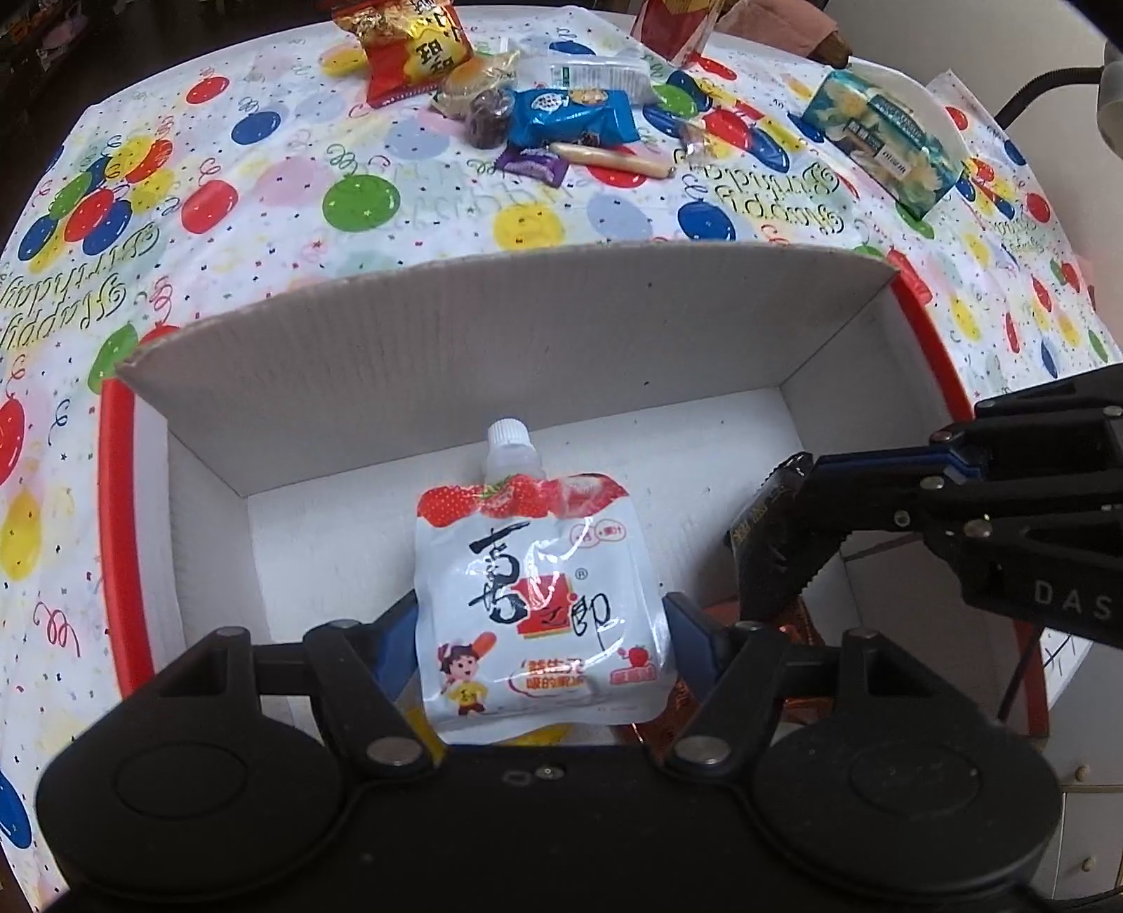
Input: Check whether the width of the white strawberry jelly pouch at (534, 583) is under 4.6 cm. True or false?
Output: false
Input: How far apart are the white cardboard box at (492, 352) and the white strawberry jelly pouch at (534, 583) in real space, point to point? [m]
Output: about 0.074 m
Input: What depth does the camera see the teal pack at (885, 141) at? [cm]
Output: about 34.0 cm
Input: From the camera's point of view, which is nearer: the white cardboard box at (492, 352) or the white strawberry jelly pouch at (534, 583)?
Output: the white strawberry jelly pouch
